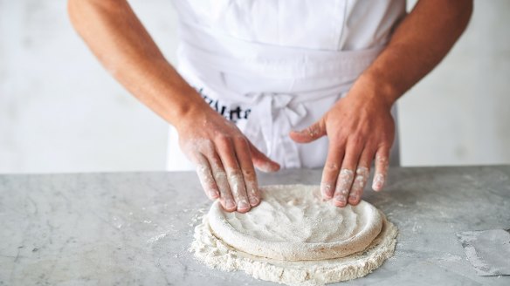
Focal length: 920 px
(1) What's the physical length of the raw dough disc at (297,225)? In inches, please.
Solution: Roughly 10.0 inches.
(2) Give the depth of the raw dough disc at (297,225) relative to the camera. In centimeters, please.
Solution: About 137.3 centimeters.
